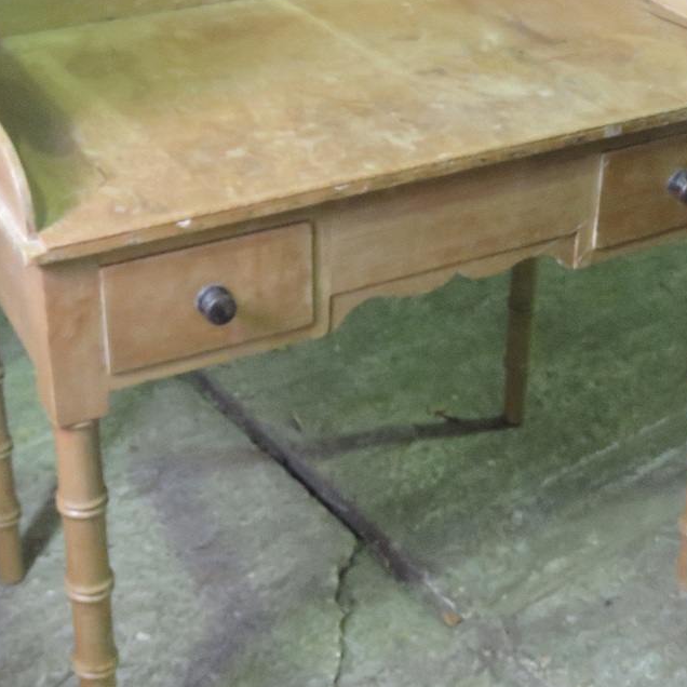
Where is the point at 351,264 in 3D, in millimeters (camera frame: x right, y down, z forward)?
(9, -86, 1421)

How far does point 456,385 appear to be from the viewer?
248 cm

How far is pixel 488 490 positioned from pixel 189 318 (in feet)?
3.25

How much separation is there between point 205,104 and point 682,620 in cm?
105

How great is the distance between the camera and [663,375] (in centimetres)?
252

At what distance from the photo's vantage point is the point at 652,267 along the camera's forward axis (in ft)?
9.54

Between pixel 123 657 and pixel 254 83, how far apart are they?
86cm

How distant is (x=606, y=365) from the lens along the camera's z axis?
255 centimetres

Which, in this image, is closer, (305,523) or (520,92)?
(520,92)

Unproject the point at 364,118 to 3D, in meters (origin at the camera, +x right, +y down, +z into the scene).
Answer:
(0.02, -0.25, 1.45)

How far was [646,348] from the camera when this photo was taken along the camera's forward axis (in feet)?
8.54

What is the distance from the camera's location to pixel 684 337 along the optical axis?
8.67 feet

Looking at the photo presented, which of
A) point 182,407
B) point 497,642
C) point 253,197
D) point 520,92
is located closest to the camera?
point 253,197

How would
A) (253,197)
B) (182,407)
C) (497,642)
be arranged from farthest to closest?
(182,407), (497,642), (253,197)

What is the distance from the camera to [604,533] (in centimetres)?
213

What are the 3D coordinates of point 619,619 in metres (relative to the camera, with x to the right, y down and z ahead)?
(0.41, 0.41, 1.95)

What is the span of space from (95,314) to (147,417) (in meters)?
1.11

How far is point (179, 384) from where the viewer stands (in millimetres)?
2495

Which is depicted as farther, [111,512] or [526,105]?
[111,512]

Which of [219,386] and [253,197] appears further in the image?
[219,386]

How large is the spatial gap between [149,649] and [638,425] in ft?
3.22

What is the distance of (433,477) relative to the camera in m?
2.24

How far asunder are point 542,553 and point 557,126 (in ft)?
2.82
